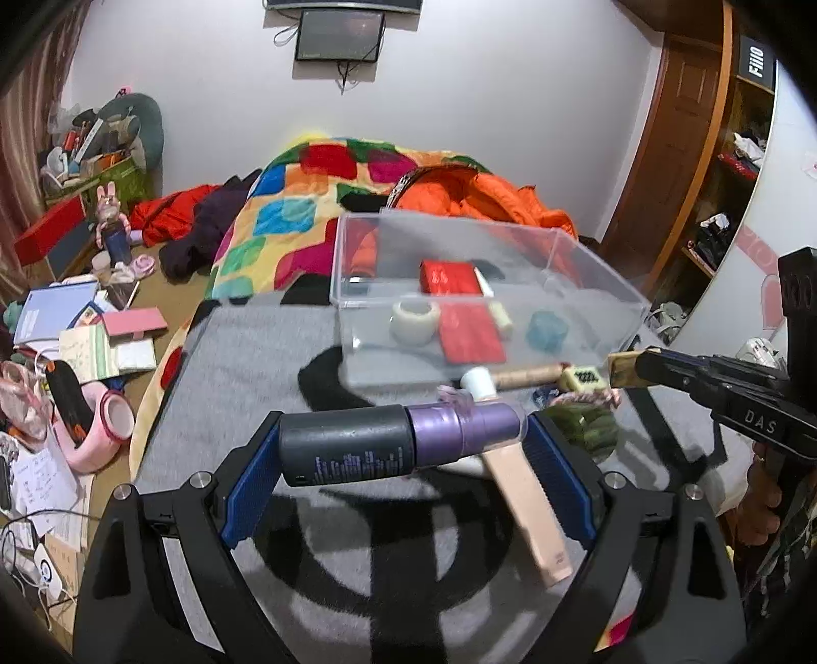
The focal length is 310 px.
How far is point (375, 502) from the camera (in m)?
0.149
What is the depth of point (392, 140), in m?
1.483
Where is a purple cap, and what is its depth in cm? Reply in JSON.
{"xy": [449, 432], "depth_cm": 9.9}
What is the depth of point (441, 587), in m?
0.113
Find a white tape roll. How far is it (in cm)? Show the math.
Pixel: (415, 321)
Edges: (391, 320), (438, 326)
Apparent size = sqrt((438 - 391)^2 + (326 - 320)^2) = 47 px
Real size ≈ 2.9 cm
Distance = focal length * real size / apparent size = 310 * 2.9 / 47 = 19.1 cm
